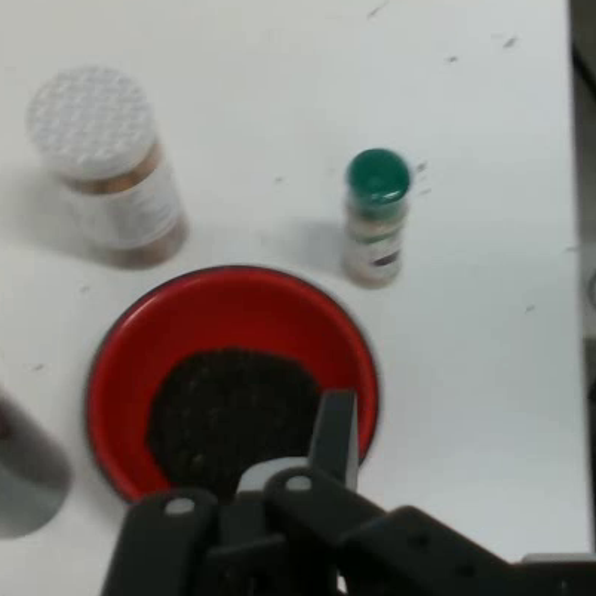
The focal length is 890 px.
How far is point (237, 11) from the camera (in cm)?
66.4
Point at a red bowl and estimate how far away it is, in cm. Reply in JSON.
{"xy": [224, 307], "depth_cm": 51.8}
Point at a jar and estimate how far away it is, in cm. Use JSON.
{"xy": [92, 129], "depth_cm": 47.0}
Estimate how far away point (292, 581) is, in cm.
13.4
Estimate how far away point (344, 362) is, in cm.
50.4
